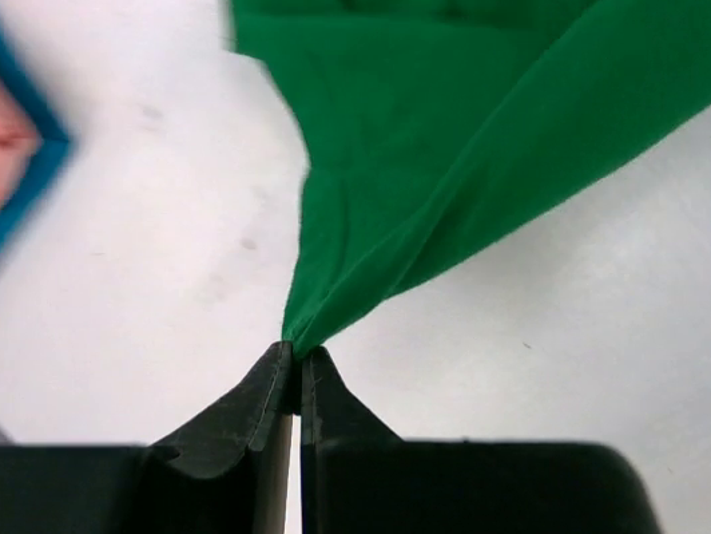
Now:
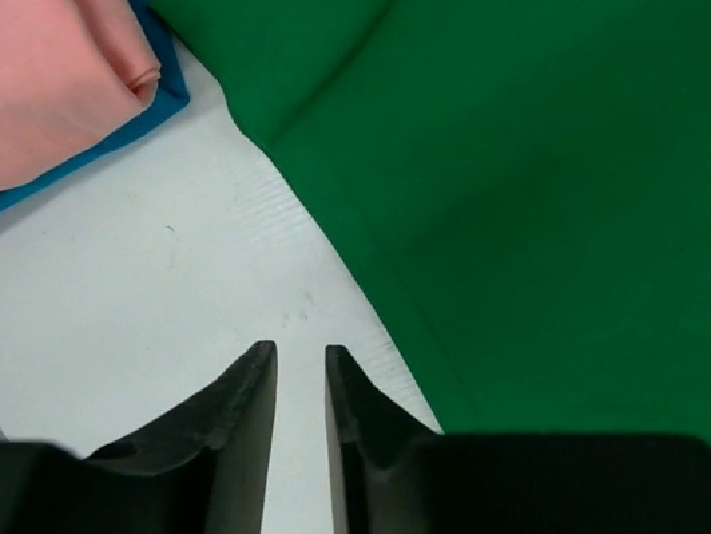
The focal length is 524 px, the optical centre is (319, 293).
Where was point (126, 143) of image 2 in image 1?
[42, 193]
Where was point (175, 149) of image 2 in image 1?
[81, 186]
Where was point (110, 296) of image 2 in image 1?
[75, 325]
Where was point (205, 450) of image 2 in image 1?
on the gripper
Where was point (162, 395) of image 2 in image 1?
[140, 399]
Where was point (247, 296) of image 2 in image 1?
[174, 293]
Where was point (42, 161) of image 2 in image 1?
out of view
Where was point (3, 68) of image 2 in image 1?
out of view
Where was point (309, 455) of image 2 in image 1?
hidden
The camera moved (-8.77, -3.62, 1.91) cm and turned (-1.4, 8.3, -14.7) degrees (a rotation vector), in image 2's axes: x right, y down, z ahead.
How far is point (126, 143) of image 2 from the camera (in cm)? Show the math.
Same point in image 1: (42, 193)
Lens distortion: small
Corrected for the turn = (42, 193) rotated by (1.4, -8.3, 14.7) degrees = (-24, 86)
Disparity in x = -24 - 126 = -150 px
Pixels from centre = -24 - 319 = -343 px
Depth = (focal length × move right - pixels from centre × move ahead) / disparity = (524 × (-8.77) - (-343) × 1.91) / (-150) = (-4595.48 - (-655.13)) / (-150) = -3940.35 / (-150) = 26.3 cm
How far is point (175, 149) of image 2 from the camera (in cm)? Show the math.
Same point in image 1: (81, 186)
Lens distortion: small
Corrected for the turn = (81, 186) rotated by (1.4, -8.3, 14.7) degrees = (22, 92)
Disparity in x = 22 - 175 = -153 px
Pixels from centre = 22 - 319 = -297 px
Depth = (focal length × move right - pixels from centre × move ahead) / disparity = (524 × (-8.77) - (-297) × 1.91) / (-153) = (-4595.48 - (-567.27)) / (-153) = -4028.21 / (-153) = 26.3 cm
